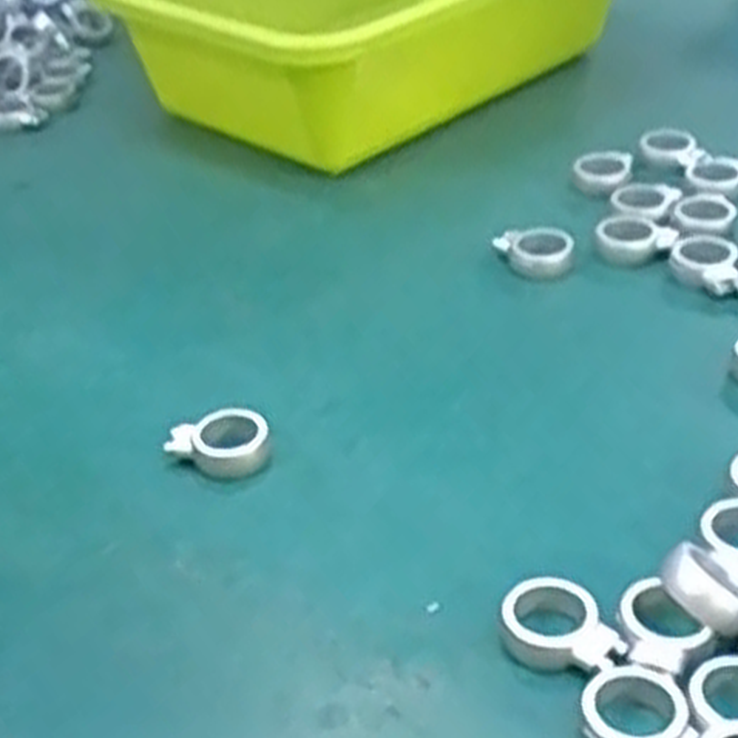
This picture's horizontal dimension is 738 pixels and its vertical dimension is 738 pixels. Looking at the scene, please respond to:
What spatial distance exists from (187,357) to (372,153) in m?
0.185

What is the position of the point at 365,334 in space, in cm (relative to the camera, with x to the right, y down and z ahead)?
(-0.2, -1.3, 47.1)

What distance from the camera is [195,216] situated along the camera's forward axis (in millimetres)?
561

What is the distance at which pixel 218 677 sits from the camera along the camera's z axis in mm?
328

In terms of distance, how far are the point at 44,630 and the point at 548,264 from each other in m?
0.253

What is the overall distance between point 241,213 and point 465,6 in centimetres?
14.3

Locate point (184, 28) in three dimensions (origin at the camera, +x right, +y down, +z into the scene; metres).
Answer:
(-0.086, -0.158, 0.565)

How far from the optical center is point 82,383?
449 millimetres

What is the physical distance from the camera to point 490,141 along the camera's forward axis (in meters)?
0.616

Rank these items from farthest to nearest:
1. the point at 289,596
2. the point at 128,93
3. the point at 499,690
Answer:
1. the point at 128,93
2. the point at 289,596
3. the point at 499,690

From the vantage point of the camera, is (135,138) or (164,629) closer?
(164,629)

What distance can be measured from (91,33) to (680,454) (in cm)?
53.0

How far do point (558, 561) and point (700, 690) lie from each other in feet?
0.214

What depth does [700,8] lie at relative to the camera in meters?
0.753

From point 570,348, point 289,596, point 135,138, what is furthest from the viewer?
point 135,138

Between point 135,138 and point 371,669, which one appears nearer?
point 371,669

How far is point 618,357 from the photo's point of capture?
1.467 ft

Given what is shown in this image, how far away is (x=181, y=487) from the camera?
398mm

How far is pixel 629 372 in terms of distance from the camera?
43.8cm

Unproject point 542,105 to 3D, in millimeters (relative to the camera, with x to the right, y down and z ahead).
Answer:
(92, -139, 649)

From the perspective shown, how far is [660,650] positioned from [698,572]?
2.3 centimetres

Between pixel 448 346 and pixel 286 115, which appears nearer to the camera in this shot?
pixel 448 346

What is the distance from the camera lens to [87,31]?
0.776 m
